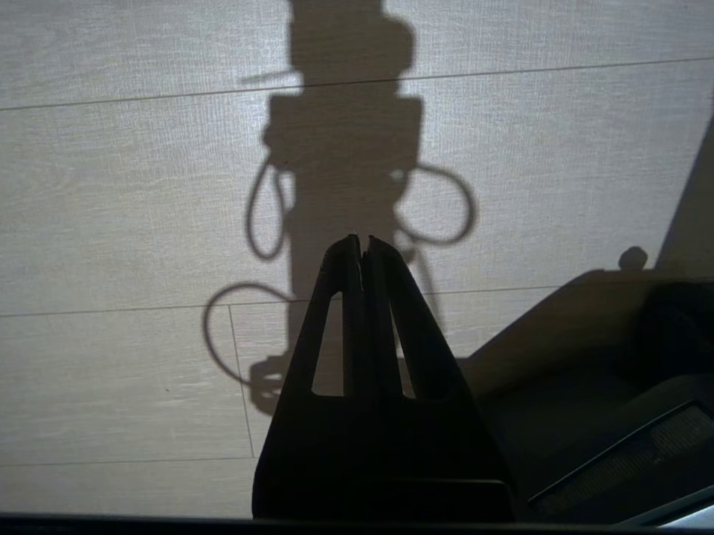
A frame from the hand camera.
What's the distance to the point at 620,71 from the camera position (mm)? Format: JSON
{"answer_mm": 412}
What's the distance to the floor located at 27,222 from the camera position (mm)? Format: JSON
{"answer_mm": 428}
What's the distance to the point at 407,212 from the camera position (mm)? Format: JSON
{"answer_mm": 446}
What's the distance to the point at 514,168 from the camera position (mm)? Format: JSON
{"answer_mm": 437}
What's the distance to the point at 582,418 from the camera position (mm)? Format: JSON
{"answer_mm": 432}
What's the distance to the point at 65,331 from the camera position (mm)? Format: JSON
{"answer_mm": 473}
